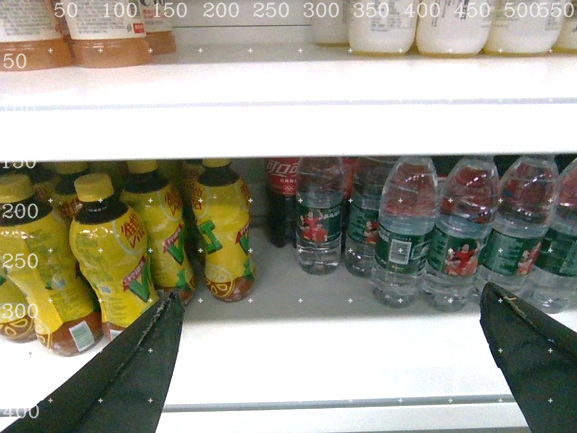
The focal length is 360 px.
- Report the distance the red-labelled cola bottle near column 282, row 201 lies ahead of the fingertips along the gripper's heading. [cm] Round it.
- 40 centimetres
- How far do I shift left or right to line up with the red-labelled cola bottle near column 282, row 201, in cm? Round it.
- Left 3 centimetres
